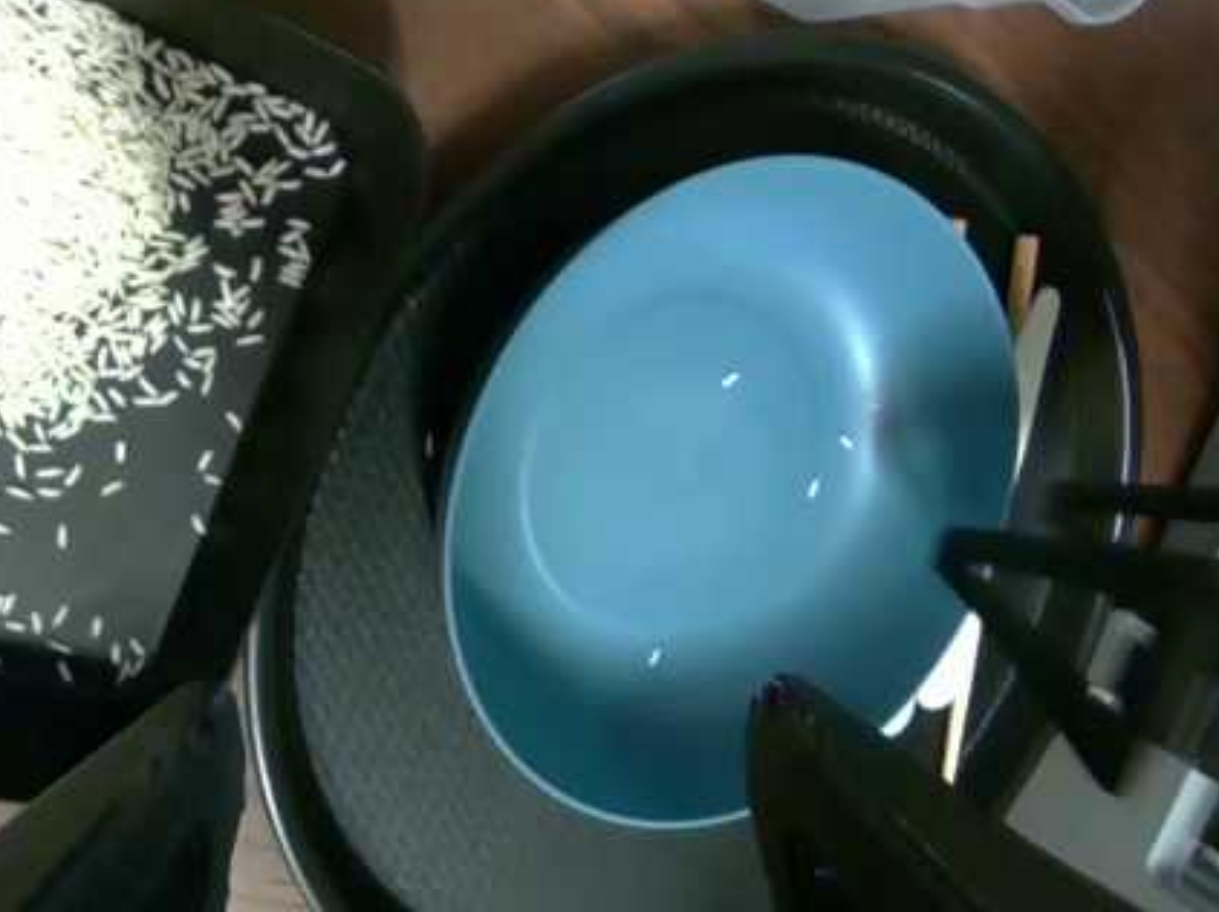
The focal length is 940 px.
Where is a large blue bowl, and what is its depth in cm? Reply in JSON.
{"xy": [743, 422], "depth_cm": 31.7}
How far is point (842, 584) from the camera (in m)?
0.331
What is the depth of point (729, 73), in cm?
28.0
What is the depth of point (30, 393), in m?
0.230
